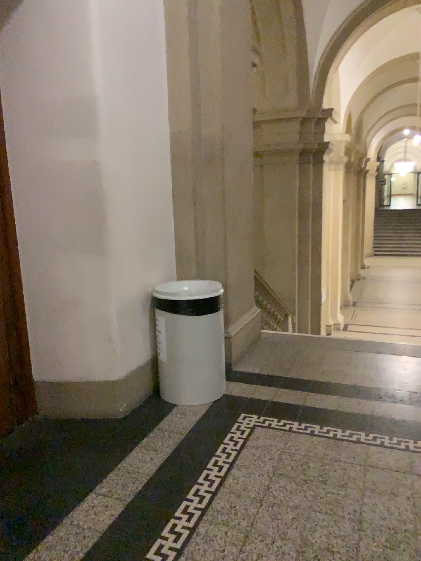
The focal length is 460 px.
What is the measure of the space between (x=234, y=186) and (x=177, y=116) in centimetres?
72

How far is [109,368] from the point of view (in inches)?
109

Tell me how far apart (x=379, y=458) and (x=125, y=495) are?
1222 millimetres

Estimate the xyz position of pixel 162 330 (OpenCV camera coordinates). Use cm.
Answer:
(-30, 36, 295)

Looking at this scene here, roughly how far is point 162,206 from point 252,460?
173 centimetres

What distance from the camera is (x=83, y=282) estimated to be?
267 cm

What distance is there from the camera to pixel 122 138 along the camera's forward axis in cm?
266

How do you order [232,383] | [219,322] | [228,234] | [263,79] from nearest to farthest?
[219,322], [232,383], [228,234], [263,79]

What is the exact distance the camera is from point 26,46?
246 centimetres

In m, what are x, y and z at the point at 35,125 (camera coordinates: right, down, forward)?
(-0.95, -0.82, 2.53)

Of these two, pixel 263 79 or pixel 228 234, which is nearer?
pixel 228 234

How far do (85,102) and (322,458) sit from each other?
2198 mm

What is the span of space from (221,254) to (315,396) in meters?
1.21

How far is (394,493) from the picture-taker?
2.00m

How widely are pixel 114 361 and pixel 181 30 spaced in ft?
7.11

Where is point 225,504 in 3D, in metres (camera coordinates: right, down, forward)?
(0.07, 0.97, 1.97)

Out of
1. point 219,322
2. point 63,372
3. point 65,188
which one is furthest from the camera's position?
point 219,322

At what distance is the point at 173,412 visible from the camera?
2.83 meters

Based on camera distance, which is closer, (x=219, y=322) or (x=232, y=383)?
(x=219, y=322)

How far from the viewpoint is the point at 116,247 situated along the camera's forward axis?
2.66 m

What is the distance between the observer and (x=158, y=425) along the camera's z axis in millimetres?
2668

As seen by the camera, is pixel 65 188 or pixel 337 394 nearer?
pixel 65 188

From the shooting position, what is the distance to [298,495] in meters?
2.00
